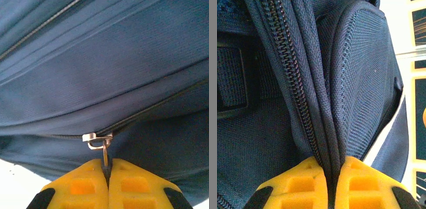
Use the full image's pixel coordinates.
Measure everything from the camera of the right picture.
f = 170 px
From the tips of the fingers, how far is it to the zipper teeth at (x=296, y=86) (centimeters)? It measures 5 centimeters.
